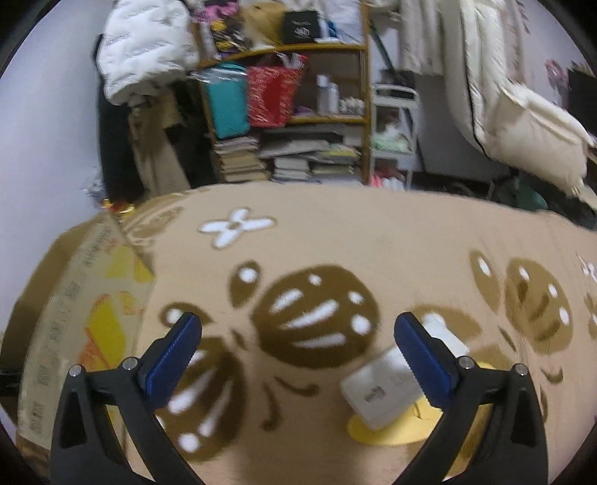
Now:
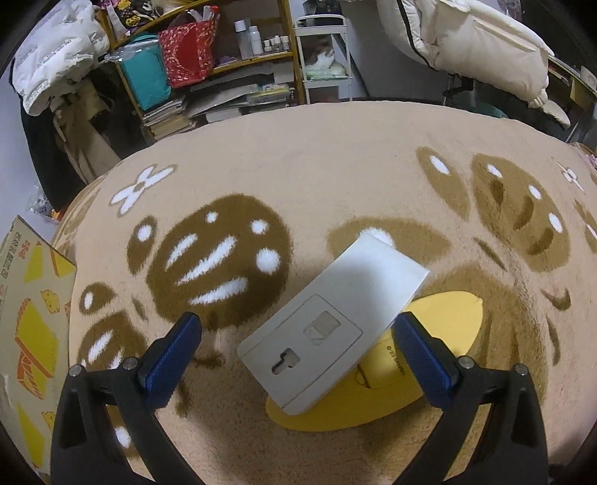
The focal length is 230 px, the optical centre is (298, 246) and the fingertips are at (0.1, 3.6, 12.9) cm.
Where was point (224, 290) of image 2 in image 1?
[325, 341]
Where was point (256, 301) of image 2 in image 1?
[350, 352]
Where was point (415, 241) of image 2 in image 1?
[459, 325]
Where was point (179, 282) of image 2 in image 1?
[285, 327]
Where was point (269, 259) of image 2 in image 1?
[363, 324]
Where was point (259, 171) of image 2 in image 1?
[354, 249]
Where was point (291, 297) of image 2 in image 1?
[378, 353]
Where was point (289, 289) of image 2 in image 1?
[375, 348]
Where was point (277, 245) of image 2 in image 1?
[368, 314]
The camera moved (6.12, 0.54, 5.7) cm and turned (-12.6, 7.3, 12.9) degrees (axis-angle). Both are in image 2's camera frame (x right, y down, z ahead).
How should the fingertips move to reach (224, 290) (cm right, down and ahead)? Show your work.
Same point in image 1: (325, 341)
Lens distortion: too large to triangulate
Depth ≈ 14.6 cm
Right of the camera ≈ -4.9 cm
Down from the camera ≈ 2.9 cm
From the fingertips = (right, down, depth) − fingertips = (-4.9, 2.9, 14.6) − (0.1, 3.6, 12.9) = (-5.0, -0.7, 1.7) cm
Between the fingers? no
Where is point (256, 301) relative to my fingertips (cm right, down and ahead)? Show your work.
Same point in image 1: (350, 352)
Lens distortion: too large to triangulate
Depth ≈ 14.0 cm
Right of the camera = (x − centre x) × depth ÷ focal length = (256 − 298) × 14.0 ÷ 230 = -2.6 cm
Down from the camera = (y − centre y) × depth ÷ focal length = (301 − 246) × 14.0 ÷ 230 = 3.3 cm
From the fingertips = (right, down, depth) − fingertips = (-2.6, 3.3, 14.0) − (0.1, 3.6, 12.9) = (-2.7, -0.3, 1.1) cm
Between the fingers? maybe
